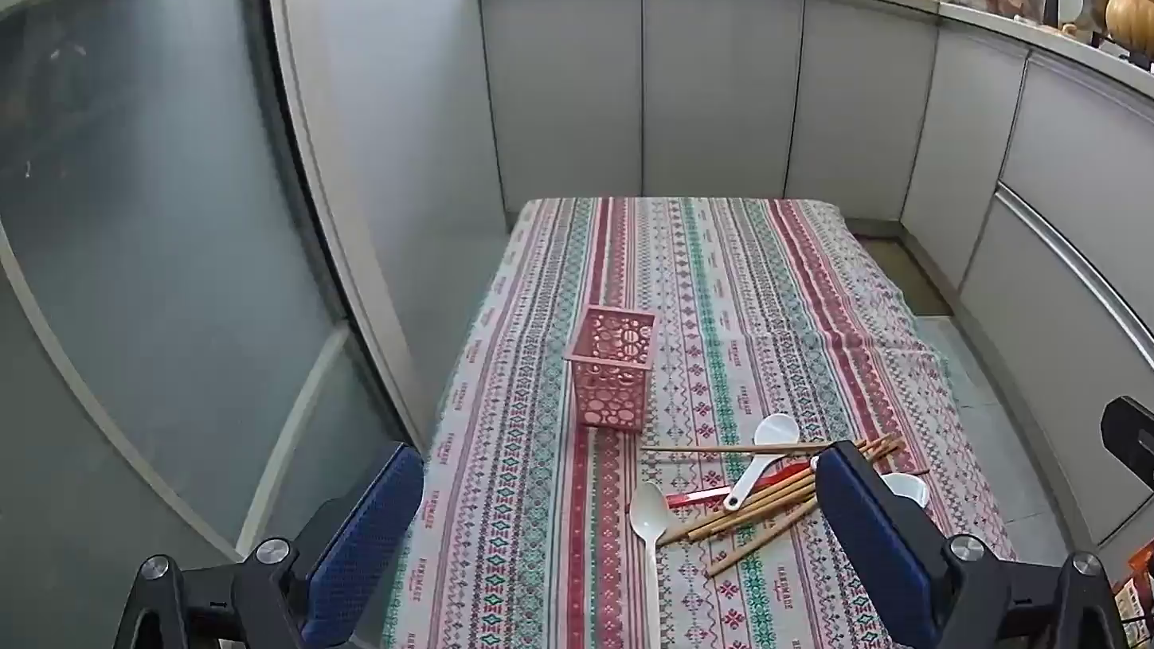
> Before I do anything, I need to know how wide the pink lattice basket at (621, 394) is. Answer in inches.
About 2.9 inches.
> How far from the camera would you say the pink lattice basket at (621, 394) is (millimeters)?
Roughly 457 millimeters from the viewpoint.
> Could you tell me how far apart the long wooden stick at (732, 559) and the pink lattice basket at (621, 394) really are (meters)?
Looks like 0.185 meters.
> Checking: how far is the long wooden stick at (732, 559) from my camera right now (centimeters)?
The long wooden stick at (732, 559) sits about 37.3 centimeters away.
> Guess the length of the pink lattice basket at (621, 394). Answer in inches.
My estimate is 4.7 inches.
